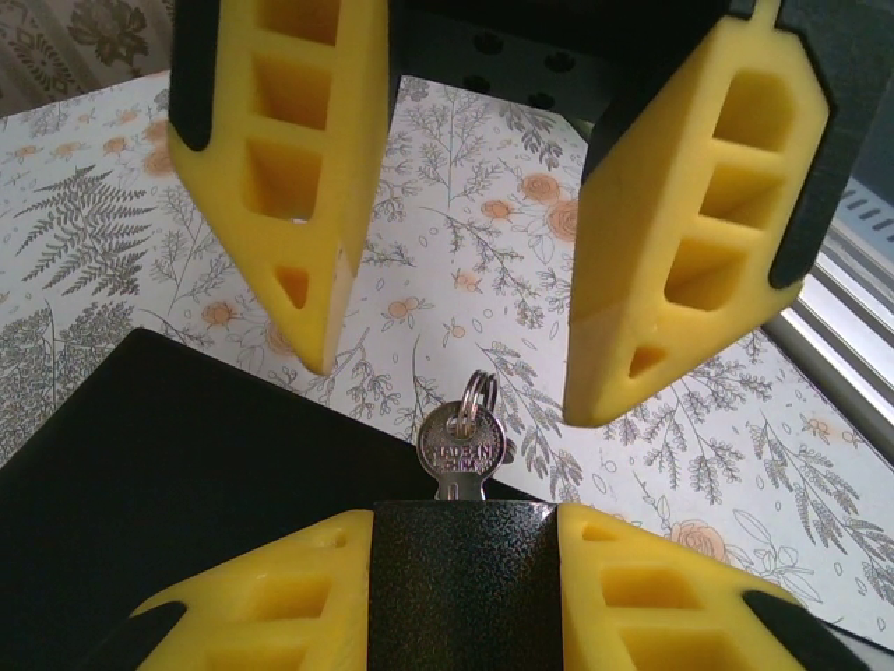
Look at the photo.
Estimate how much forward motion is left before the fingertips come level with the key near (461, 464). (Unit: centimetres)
About 0.7 centimetres along the axis.
